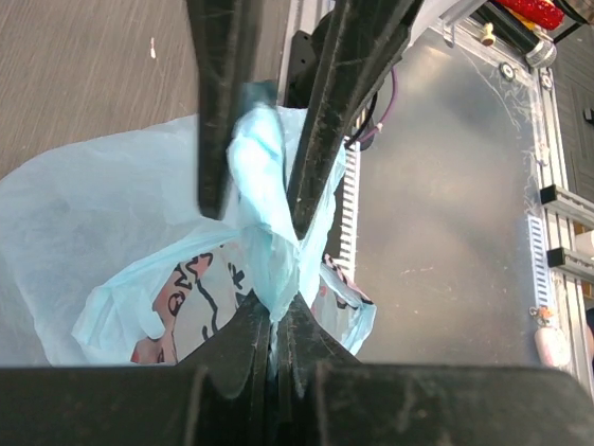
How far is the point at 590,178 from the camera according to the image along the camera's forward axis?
106.45 inches

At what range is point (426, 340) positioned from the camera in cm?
57.2

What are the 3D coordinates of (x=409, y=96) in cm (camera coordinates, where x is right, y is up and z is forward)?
(16.9, 19.0, 70.3)

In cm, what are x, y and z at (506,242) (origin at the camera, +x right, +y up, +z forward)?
(32.2, -3.0, 71.4)

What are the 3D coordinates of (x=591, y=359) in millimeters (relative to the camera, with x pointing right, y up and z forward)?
(466, -217, 730)

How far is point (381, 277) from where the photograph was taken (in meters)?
0.57

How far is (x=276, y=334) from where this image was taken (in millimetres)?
99

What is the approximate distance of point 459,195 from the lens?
0.69 m

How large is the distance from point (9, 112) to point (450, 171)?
1.880 feet

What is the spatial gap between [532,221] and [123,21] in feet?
2.20

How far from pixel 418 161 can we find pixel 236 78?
0.60 meters

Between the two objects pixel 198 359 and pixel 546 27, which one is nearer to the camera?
pixel 198 359

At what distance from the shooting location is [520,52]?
0.92 metres

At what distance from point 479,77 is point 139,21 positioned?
58.5 centimetres

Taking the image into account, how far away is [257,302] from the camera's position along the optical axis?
0.12 metres

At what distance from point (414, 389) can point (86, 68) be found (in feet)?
1.67

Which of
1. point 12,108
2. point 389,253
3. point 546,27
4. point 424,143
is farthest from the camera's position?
point 546,27

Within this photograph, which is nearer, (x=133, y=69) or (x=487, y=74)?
(x=133, y=69)

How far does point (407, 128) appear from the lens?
67.8 cm

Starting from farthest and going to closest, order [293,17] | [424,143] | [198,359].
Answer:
[424,143] > [293,17] > [198,359]

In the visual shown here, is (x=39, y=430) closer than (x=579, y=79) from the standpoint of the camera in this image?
Yes

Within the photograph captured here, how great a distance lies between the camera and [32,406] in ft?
0.10

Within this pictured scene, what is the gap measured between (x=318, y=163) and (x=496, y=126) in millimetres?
780
